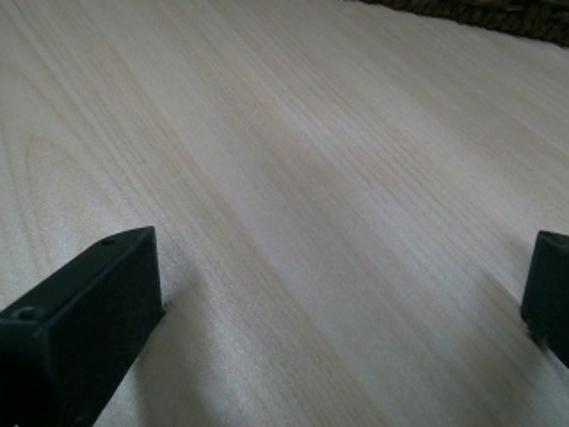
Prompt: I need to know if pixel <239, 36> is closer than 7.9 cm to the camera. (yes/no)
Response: no

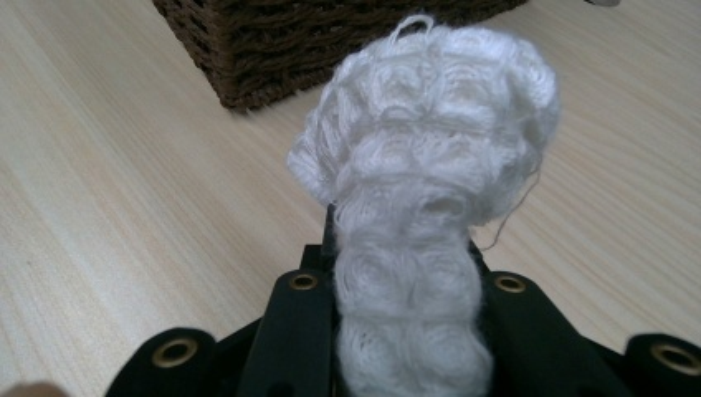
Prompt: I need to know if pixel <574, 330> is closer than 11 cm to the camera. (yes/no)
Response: yes

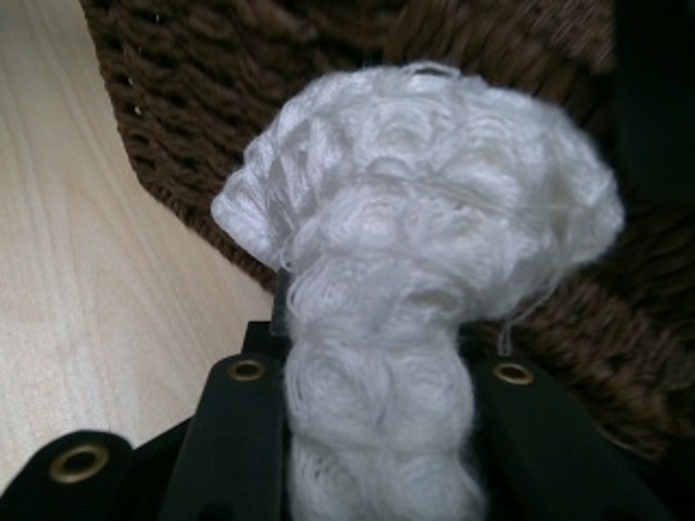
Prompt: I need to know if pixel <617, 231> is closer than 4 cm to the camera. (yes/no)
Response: no

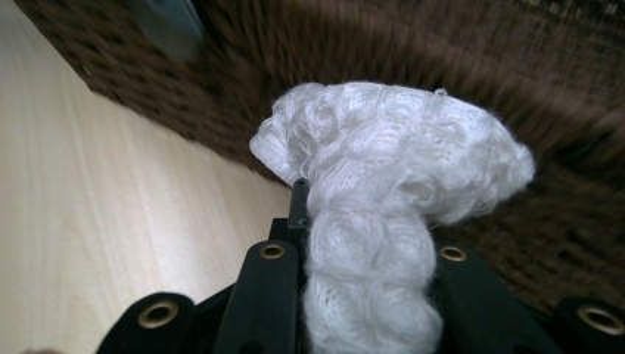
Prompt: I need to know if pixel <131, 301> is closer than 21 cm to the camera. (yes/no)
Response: yes

